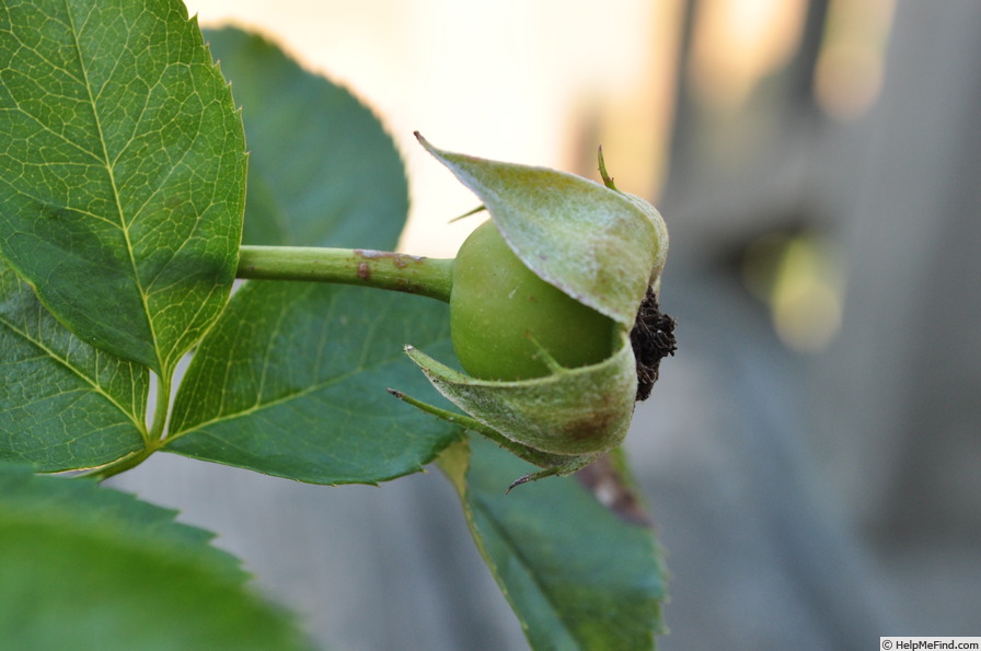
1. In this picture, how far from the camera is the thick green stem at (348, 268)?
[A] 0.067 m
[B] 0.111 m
B
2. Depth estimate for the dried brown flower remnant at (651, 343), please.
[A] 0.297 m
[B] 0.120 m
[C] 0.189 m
B
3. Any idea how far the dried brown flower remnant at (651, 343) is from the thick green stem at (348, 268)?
0.026 m
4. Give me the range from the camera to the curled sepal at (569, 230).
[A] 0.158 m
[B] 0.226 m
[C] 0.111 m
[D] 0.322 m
C
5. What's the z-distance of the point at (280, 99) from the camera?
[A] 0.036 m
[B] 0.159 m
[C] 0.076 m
B
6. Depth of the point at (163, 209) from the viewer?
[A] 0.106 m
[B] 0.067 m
A
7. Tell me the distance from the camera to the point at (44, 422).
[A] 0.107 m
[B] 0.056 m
A
